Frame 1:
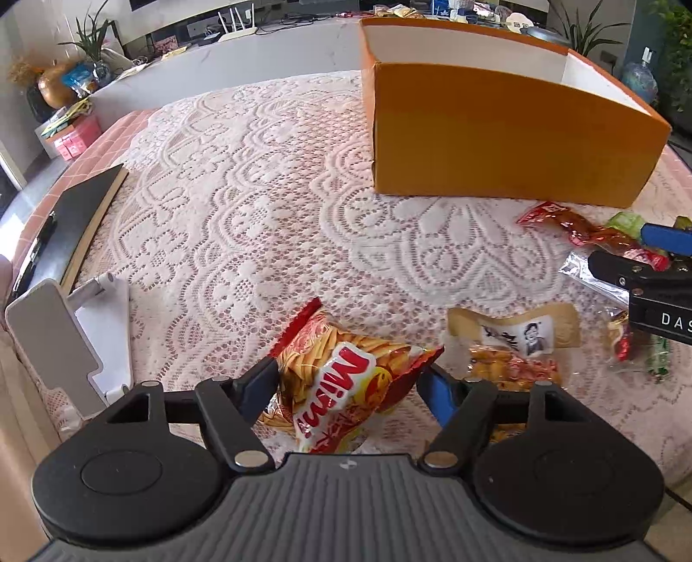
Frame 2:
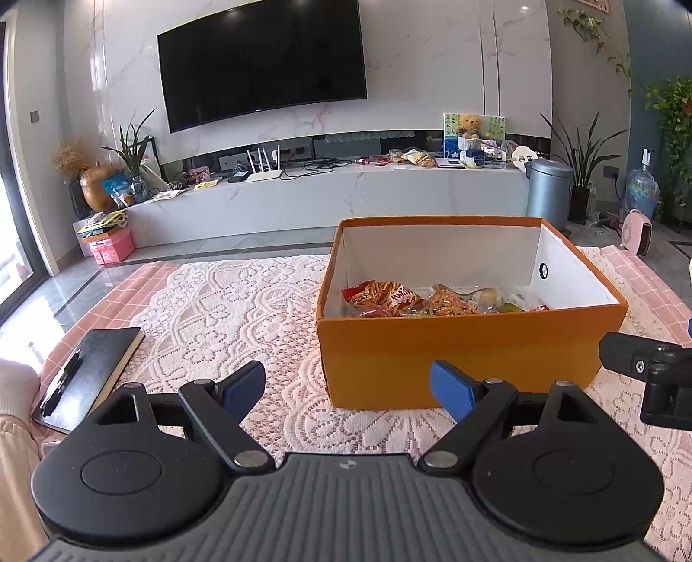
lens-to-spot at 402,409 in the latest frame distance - 0.305m
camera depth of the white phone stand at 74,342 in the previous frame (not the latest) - 0.139m
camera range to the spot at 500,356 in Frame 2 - 0.256m
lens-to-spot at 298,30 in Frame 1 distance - 1.163m
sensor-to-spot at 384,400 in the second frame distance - 0.299m
